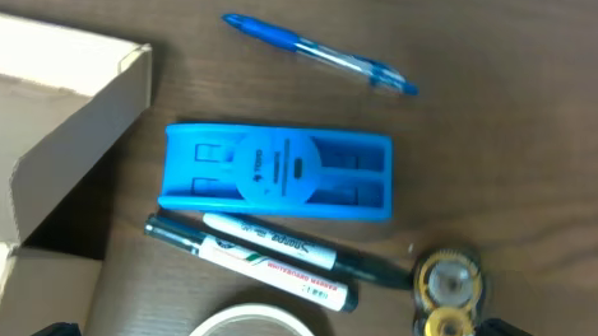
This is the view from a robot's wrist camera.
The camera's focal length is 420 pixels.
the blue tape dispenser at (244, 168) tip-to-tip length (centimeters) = 14.2
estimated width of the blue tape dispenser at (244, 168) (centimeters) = 5.3
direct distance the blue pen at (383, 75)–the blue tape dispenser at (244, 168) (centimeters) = 11.9
